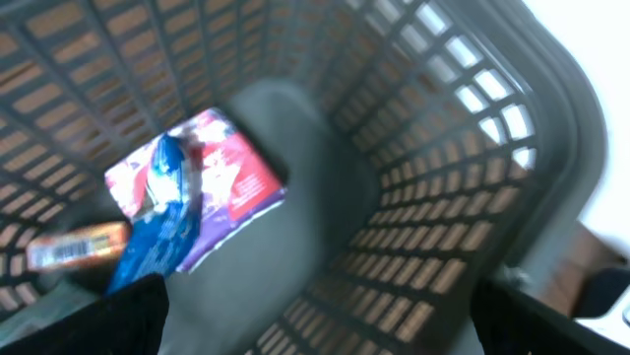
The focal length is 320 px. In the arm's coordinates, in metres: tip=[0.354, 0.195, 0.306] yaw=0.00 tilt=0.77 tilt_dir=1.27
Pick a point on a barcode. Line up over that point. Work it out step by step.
Barcode: pixel (73, 250)
Going straight down, the gripper lands at: (244, 273)
Error right in the picture ≈ -0.154 m
Error up in the picture ≈ 0.018 m
Picture right, in the arm's axes = (cos(yaw), sin(yaw)) = (cos(0.00), sin(0.00)) = (1.000, 0.000)
Picture up, in the arm's axes = (-sin(yaw), cos(yaw)) = (0.000, 1.000)
Move = error right × picture right + error up × picture up = -0.154 × (1.000, 0.000) + 0.018 × (0.000, 1.000) = (-0.154, 0.018) m
New position = tip + move = (0.354, 0.195) + (-0.154, 0.018) = (0.200, 0.213) m
Distance to move = √((-0.154)² + 0.018²) = 0.155 m
Already lined up (within 0.02 m)? 0.155 ≥ 0.02, so no
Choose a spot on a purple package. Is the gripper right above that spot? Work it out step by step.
Purple package: pixel (243, 191)
Going straight down, the gripper lands at: (244, 273)
Error right in the picture ≈ -0.011 m
Error up in the picture ≈ 0.081 m
Picture right, in the arm's axes = (cos(yaw), sin(yaw)) = (cos(0.00), sin(0.00)) = (1.000, 0.000)
Picture up, in the arm's axes = (-sin(yaw), cos(yaw)) = (0.000, 1.000)
Move = error right × picture right + error up × picture up = -0.011 × (1.000, 0.000) + 0.081 × (0.000, 1.000) = (-0.011, 0.081) m
New position = tip + move = (0.354, 0.195) + (-0.011, 0.081) = (0.343, 0.276) m
Distance to move = √((-0.011)² + 0.081²) = 0.082 m
Lined up (within 0.02 m)? 0.082 ≥ 0.02, so no
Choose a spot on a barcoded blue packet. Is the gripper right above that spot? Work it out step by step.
Barcoded blue packet: pixel (164, 233)
Going straight down, the gripper lands at: (244, 273)
Error right in the picture ≈ -0.075 m
Error up in the picture ≈ 0.034 m
Picture right, in the arm's axes = (cos(yaw), sin(yaw)) = (cos(0.00), sin(0.00)) = (1.000, 0.000)
Picture up, in the arm's axes = (-sin(yaw), cos(yaw)) = (0.000, 1.000)
Move = error right × picture right + error up × picture up = -0.075 × (1.000, 0.000) + 0.034 × (0.000, 1.000) = (-0.075, 0.034) m
New position = tip + move = (0.354, 0.195) + (-0.075, 0.034) = (0.279, 0.229) m
Distance to move = √((-0.075)² + 0.034²) = 0.082 m
Lined up (within 0.02 m)? 0.082 ≥ 0.02, so no
